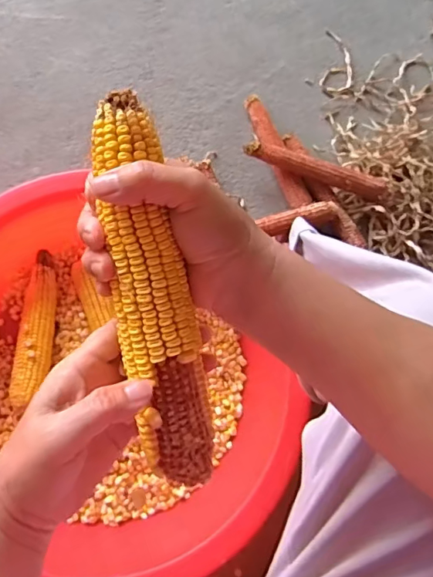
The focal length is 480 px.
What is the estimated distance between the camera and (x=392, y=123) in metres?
0.881

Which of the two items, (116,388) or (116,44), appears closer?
(116,388)

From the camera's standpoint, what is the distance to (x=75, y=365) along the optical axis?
282 mm

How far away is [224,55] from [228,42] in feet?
0.098

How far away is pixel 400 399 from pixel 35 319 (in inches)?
21.27

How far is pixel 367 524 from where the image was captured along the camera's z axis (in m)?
0.394

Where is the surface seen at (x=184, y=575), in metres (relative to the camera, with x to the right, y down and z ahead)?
(-0.041, 0.317, 0.568)

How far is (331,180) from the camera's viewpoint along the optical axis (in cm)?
80.6

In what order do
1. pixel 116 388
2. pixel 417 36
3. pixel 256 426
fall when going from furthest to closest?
pixel 417 36 → pixel 256 426 → pixel 116 388

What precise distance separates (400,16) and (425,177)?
36.1cm

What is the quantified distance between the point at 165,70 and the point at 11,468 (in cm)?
77.7

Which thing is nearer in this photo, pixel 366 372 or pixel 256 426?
pixel 366 372

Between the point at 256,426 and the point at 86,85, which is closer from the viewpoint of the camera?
the point at 256,426

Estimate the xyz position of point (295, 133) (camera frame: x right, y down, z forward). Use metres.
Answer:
(0.138, -0.284, 0.870)

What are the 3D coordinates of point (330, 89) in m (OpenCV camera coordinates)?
(0.207, -0.375, 0.899)

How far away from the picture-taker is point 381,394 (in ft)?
0.929

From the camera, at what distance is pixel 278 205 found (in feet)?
2.767

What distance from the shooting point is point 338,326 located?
28.2cm

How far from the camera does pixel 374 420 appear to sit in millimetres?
293

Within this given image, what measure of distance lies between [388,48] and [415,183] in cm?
29.2

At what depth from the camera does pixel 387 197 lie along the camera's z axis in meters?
0.832

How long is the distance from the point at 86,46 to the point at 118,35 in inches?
2.54

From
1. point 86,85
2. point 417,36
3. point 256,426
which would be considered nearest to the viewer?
point 256,426
